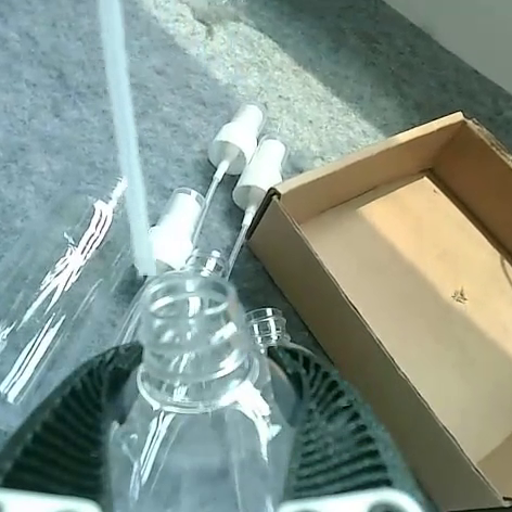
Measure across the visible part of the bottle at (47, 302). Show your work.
Real size ≈ 4.4 cm
Edge pixels: (0, 263), (78, 327)
Apparent size = √((78 - 0)² + (327 - 263)²) = 101 px
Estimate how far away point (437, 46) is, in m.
0.402
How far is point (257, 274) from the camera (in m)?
0.241
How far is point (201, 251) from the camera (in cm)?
23.9
